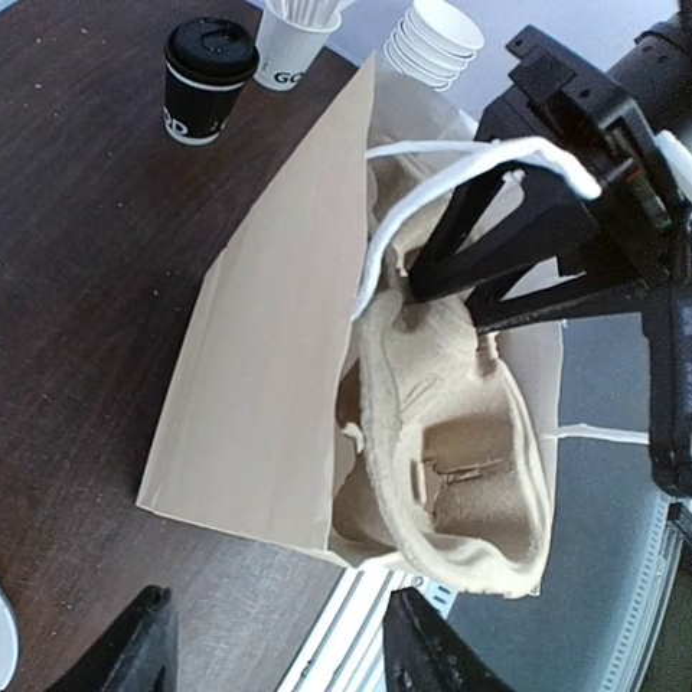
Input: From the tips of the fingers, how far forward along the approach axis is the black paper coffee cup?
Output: 37.6 centimetres.
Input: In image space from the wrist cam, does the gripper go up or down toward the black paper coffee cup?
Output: Up.
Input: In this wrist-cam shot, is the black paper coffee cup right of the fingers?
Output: Nope.
